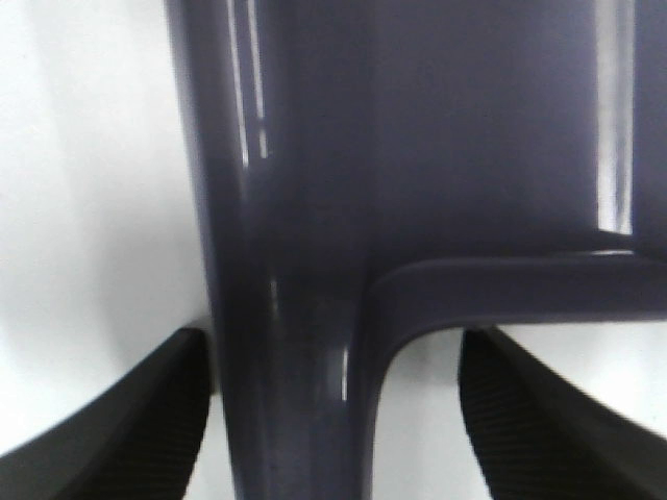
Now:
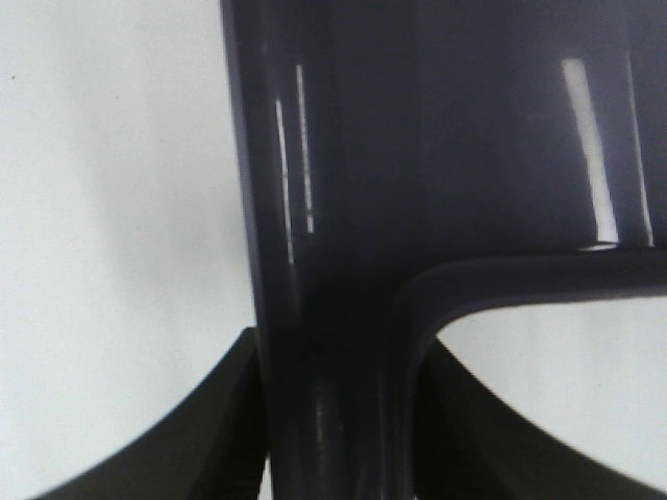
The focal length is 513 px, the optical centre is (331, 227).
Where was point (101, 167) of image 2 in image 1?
out of view
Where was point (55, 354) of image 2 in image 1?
out of view
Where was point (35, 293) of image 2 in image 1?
out of view
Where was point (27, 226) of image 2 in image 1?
out of view
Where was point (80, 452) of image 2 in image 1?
out of view
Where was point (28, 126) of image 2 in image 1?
out of view
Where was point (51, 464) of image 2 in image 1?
out of view
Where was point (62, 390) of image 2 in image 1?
out of view
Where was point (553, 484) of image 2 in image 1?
on the gripper
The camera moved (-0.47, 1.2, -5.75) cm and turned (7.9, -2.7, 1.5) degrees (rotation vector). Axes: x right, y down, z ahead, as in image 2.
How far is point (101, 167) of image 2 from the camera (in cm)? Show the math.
Same point in image 1: out of view, so can't triangulate
Estimated depth ≈ 16.7 cm
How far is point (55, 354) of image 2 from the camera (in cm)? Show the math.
Same point in image 1: out of view, so can't triangulate
Estimated depth ≈ 18.7 cm
